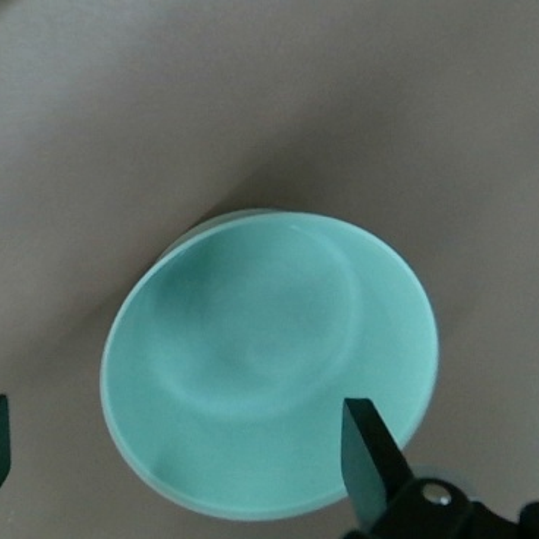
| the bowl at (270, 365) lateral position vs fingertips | 3.4 centimeters to the right. |
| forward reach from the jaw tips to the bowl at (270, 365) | 7.8 centimeters. |
